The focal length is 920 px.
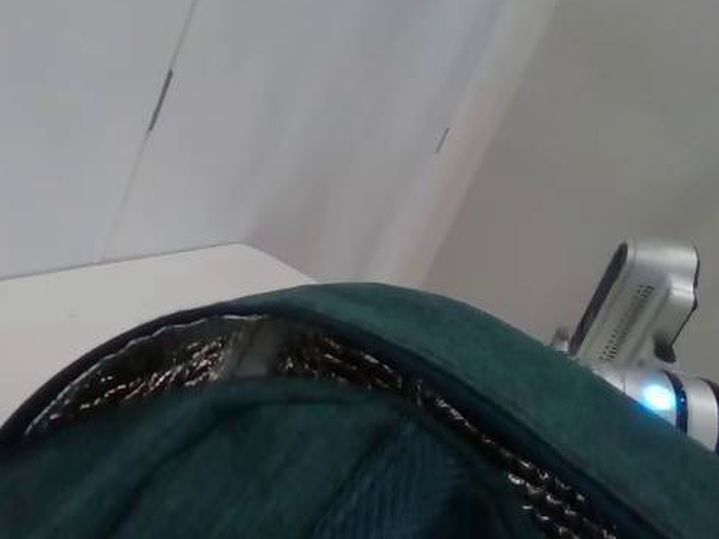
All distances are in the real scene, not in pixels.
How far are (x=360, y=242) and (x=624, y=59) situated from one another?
2.118 feet

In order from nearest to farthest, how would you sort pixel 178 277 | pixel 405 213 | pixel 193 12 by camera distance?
pixel 193 12
pixel 178 277
pixel 405 213

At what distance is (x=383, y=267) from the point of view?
138.6cm

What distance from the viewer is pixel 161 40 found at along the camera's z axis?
57.3 centimetres

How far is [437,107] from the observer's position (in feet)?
4.00

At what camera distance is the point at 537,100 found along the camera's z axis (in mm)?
1621

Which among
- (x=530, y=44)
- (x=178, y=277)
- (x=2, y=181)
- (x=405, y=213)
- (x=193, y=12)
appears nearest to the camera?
(x=2, y=181)

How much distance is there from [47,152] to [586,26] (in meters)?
1.24

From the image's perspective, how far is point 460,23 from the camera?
1122 mm

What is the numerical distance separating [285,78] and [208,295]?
7.73 inches

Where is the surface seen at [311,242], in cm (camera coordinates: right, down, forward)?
(-5.3, -3.1, 102.8)

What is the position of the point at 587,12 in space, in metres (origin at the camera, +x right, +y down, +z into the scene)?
(0.376, -0.424, 1.579)

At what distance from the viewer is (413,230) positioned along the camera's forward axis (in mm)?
1442

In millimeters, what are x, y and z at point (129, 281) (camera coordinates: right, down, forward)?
(-162, 9, 646)

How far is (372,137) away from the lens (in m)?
1.04

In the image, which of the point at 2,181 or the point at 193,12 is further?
the point at 193,12

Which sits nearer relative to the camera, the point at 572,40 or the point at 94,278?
the point at 94,278

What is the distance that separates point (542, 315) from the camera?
1.67 m

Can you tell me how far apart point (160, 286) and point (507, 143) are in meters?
1.09

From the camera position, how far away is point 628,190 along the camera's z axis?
1.60m

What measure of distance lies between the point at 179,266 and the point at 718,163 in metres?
1.11

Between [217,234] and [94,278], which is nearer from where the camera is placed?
[94,278]

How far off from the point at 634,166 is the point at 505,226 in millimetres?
235
